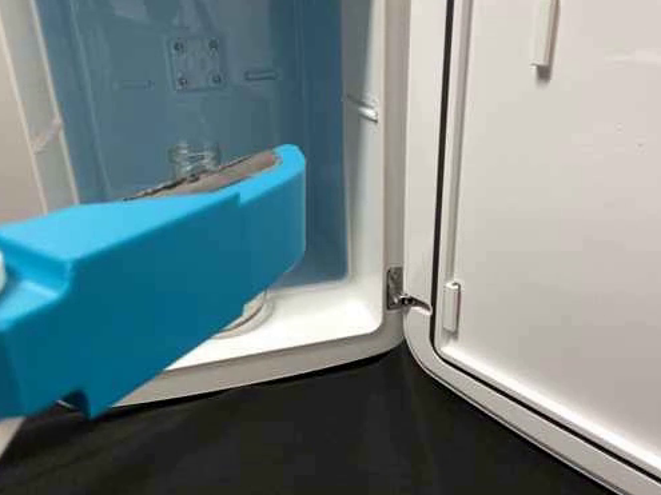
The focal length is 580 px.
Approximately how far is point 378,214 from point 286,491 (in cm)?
18.5

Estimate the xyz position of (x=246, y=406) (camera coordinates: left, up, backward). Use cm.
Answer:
(5.8, -10.9, -40.1)

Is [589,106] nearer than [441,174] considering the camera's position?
Yes

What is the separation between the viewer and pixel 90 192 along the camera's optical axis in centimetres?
51.0

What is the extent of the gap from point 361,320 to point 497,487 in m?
0.152

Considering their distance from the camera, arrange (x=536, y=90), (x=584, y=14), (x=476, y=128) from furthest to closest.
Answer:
(x=476, y=128), (x=536, y=90), (x=584, y=14)

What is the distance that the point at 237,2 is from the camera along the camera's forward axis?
507 millimetres

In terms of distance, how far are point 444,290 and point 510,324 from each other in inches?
1.86

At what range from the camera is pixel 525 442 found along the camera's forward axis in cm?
36.5

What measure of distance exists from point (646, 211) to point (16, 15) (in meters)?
0.347

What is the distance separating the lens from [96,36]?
0.482 m

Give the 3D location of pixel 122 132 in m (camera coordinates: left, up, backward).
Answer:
(0.188, 0.104, -0.522)

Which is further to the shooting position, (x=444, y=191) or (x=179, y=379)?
(x=179, y=379)

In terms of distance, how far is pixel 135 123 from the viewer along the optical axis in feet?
1.712

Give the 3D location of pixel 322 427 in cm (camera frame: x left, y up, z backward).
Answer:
(0.5, -11.7, -38.1)

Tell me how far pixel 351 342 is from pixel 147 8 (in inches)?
12.86

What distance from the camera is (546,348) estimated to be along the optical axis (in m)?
0.337

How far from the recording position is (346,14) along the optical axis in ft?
1.342

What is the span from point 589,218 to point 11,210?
0.313 meters

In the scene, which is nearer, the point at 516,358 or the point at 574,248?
the point at 574,248

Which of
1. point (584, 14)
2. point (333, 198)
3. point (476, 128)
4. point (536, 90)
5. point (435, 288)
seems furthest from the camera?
point (333, 198)

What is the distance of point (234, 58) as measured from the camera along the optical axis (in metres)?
0.524

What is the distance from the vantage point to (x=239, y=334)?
437 millimetres
